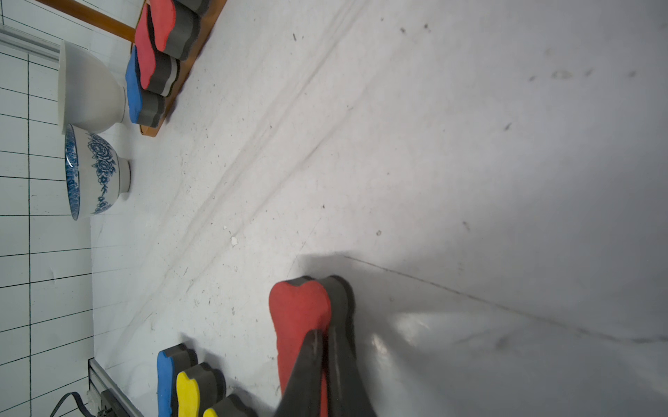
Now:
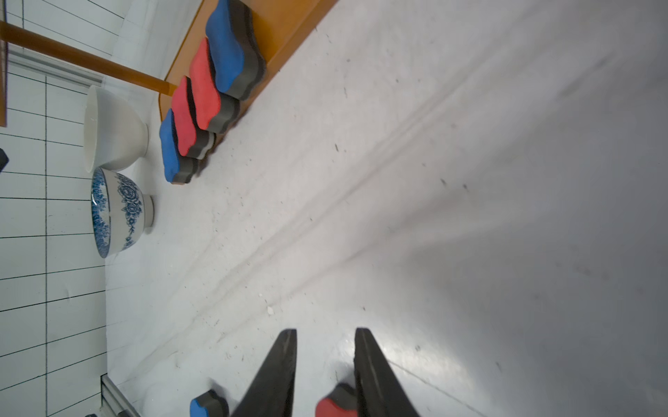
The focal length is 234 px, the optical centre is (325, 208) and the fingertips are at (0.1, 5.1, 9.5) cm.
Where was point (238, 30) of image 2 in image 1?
out of view
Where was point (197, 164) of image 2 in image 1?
[163, 104]
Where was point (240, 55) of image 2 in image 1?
out of view
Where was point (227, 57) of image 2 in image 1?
out of view
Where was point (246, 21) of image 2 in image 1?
out of view
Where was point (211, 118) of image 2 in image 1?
[168, 35]
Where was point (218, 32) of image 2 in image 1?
out of view
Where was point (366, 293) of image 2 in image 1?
[325, 189]
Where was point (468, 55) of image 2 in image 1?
out of view
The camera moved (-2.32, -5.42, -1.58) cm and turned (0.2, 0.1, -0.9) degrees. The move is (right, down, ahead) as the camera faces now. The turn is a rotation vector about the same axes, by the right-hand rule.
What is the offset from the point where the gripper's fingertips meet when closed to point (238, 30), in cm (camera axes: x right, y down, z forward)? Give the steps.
Match in image 1: out of view, so can't triangulate
Depth ≈ 17.8 cm
Right of the camera ≈ -6.6 cm
Down from the camera ≈ -12.7 cm
Offset = (right, down, depth) - fingertips = (-6.6, -12.7, 17.8) - (0.1, 5.1, 9.5) = (-6.7, -17.8, 8.3) cm
Would closing now pinch that exact spot? no
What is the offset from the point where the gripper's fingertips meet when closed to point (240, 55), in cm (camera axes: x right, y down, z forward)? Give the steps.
Match in image 1: out of view, so can't triangulate
Depth ≈ 16.8 cm
Right of the camera ≈ -6.1 cm
Down from the camera ≈ -10.3 cm
Offset = (right, down, depth) - fingertips = (-6.1, -10.3, 16.8) - (0.1, 5.1, 9.5) = (-6.2, -15.4, 7.3) cm
Would closing now pinch that exact spot? no
